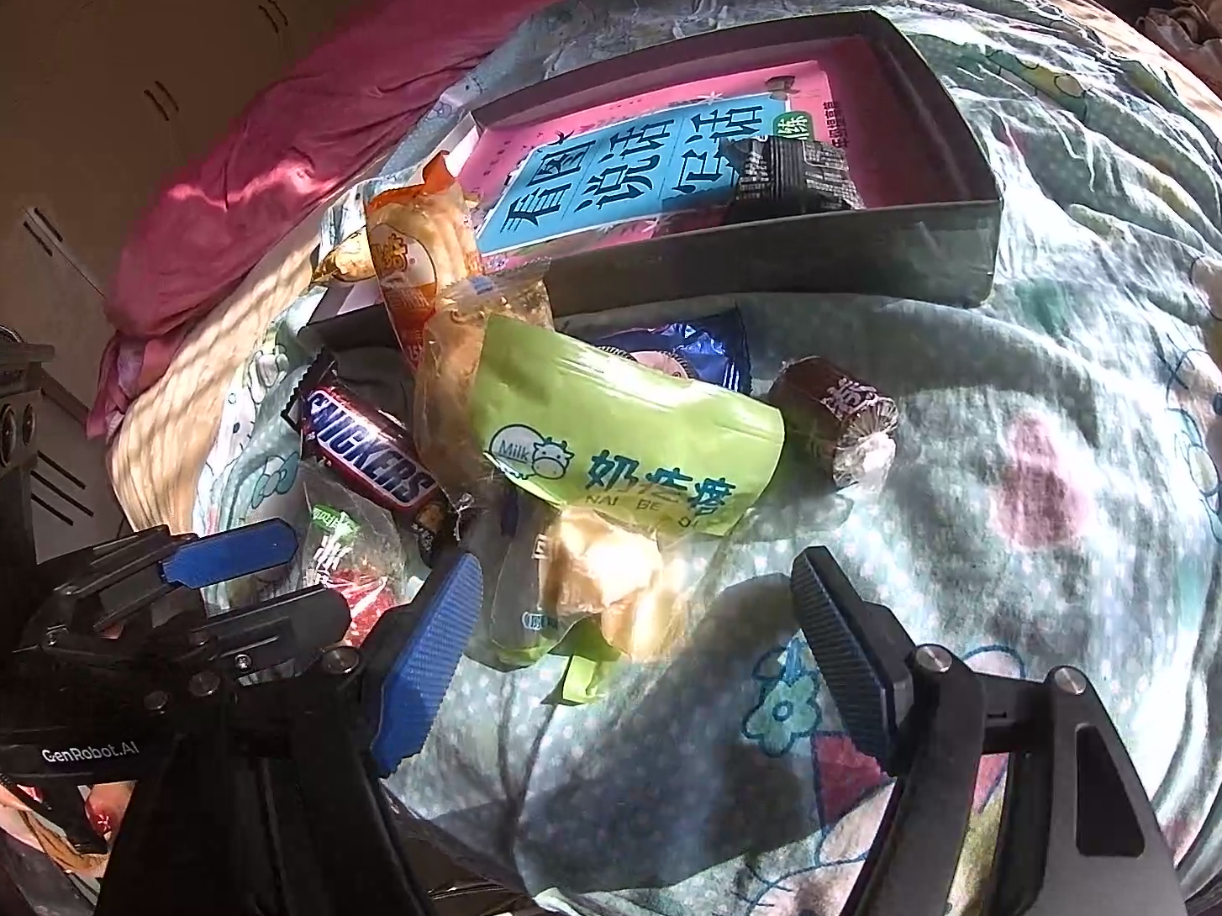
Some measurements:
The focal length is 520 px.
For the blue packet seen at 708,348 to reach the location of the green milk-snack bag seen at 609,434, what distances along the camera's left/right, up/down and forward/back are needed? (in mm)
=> 27 mm left, 24 mm down, 35 mm back
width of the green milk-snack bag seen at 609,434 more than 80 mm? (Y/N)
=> N
